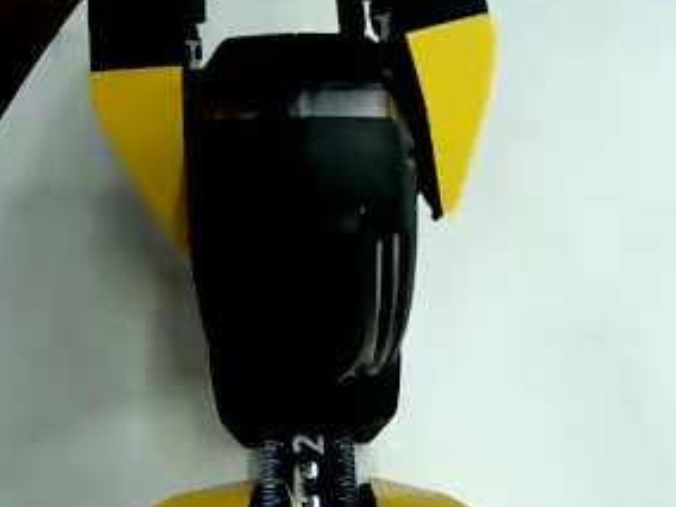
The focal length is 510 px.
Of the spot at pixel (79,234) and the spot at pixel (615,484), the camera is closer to the spot at pixel (615,484).
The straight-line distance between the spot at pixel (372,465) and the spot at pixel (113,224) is 0.123 m.
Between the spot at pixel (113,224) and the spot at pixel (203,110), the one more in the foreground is the spot at pixel (203,110).
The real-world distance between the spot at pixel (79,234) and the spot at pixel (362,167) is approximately 0.130 m.
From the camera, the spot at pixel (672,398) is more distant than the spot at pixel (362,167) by 0.059 m.
